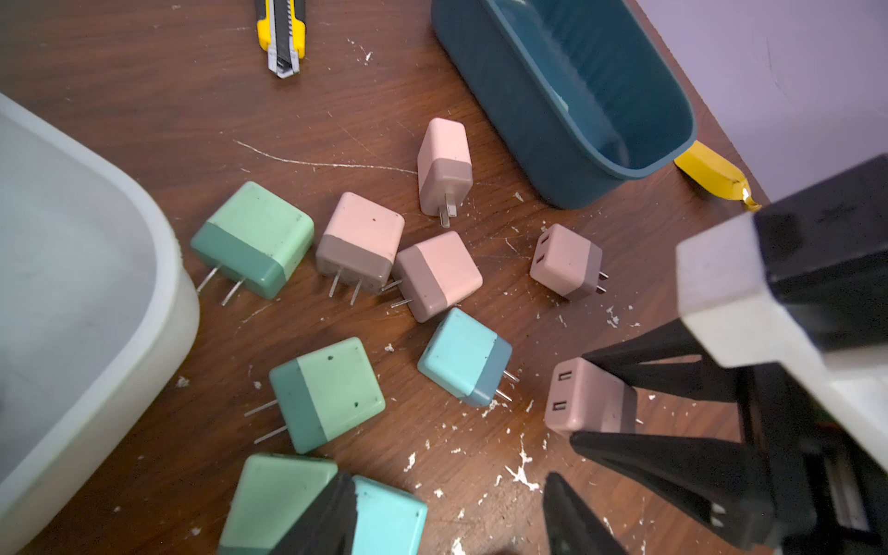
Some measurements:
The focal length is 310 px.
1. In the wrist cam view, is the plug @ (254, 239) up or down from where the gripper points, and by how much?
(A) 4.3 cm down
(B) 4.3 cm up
B
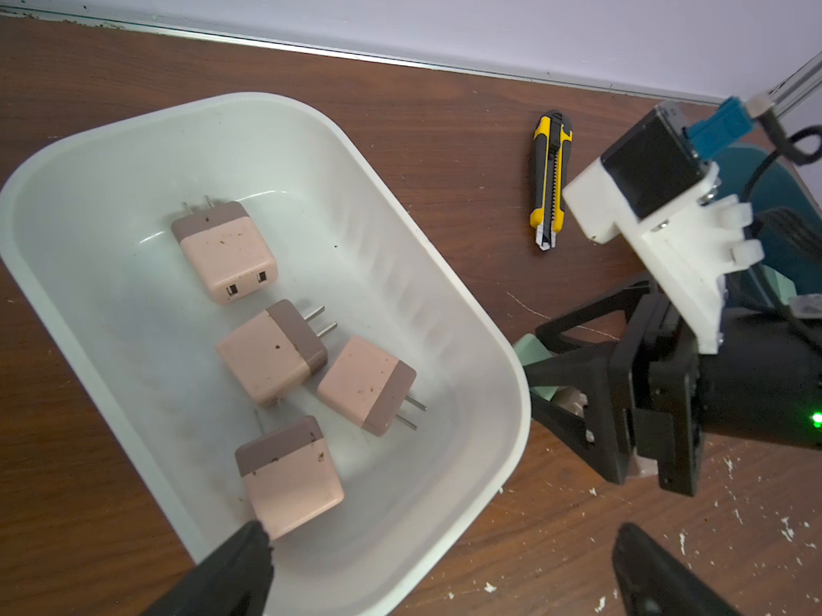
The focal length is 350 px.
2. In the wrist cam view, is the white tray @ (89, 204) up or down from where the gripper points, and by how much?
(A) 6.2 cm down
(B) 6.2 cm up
B
